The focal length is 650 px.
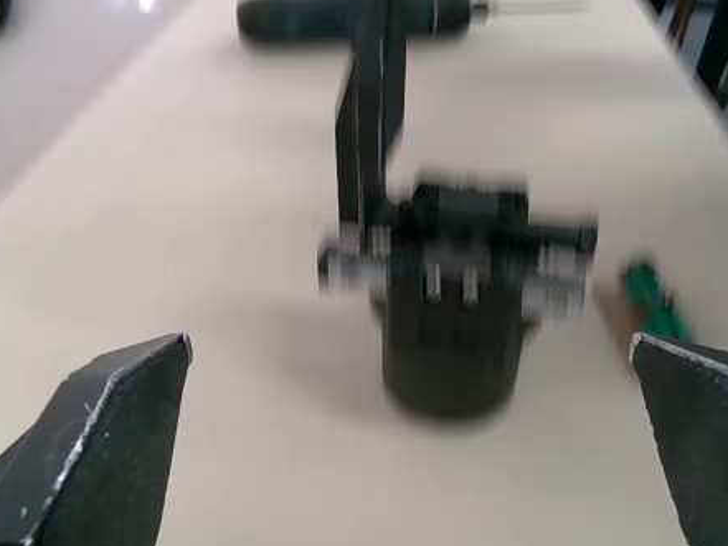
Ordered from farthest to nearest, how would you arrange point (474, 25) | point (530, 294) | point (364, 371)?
point (474, 25), point (364, 371), point (530, 294)

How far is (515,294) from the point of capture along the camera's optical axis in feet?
0.586

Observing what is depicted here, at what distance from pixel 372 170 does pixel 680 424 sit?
0.110 metres

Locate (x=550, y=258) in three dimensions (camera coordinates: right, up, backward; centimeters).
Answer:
(5.3, 0.4, -18.9)

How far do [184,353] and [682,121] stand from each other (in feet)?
1.280

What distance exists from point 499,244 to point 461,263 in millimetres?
18

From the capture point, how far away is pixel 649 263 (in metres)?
0.261

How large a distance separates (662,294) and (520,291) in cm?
9.9

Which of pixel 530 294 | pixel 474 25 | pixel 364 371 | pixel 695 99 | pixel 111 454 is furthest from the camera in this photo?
pixel 474 25

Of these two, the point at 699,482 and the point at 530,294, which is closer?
the point at 699,482

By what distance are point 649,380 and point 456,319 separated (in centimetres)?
8.8

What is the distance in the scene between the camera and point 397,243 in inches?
7.76

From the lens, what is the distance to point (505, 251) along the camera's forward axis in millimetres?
194

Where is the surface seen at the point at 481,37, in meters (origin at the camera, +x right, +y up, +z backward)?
(0.090, 0.182, -0.517)

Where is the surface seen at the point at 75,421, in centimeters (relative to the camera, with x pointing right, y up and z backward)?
(-3.0, -1.5, -6.7)

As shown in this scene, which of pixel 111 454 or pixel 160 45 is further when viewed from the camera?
pixel 160 45

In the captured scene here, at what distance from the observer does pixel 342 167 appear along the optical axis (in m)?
0.182

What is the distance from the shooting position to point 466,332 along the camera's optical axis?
186 mm

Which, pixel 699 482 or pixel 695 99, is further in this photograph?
pixel 695 99

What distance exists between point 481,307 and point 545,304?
0.76 inches

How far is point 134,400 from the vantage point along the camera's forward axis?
77 mm

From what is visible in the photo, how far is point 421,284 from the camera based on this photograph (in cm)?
17.9

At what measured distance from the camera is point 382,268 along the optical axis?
189 mm
